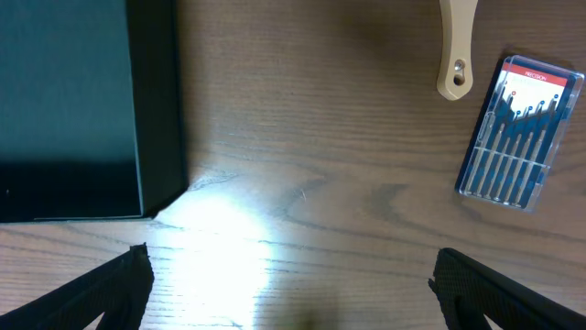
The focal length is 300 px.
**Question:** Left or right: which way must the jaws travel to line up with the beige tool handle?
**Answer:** That's right.

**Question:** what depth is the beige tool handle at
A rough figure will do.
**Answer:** It's roughly 263 mm from the lens.

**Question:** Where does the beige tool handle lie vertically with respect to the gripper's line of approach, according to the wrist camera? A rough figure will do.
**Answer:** Move 31 mm up.

